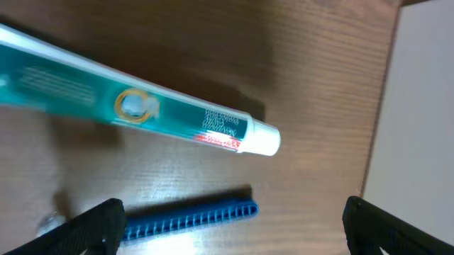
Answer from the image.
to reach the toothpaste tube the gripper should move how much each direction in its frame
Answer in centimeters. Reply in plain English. The displacement from the fingertips to the toothpaste tube in the end-effector frame is 7.0cm left, 4.8cm up and 2.1cm forward.
